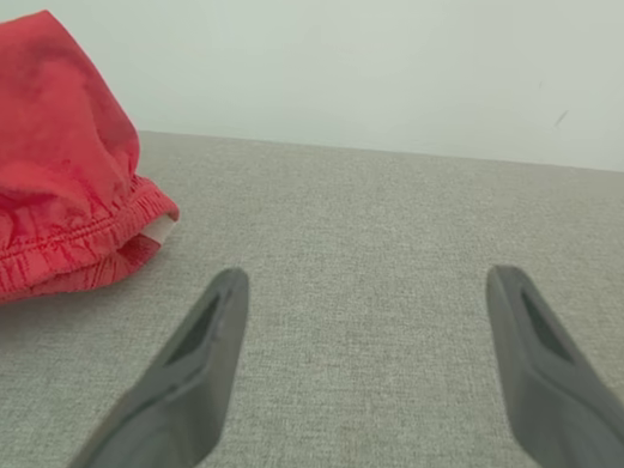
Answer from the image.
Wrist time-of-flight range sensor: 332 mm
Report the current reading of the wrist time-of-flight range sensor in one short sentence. The wrist time-of-flight range sensor reads 332 mm.
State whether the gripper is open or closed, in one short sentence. The gripper is open.
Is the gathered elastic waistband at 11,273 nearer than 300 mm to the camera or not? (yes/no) yes
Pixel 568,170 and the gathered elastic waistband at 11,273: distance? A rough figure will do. roughly 419 mm
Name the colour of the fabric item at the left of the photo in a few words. Bright red.
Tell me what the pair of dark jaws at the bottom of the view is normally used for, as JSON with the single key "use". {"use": "grasping and holding objects"}
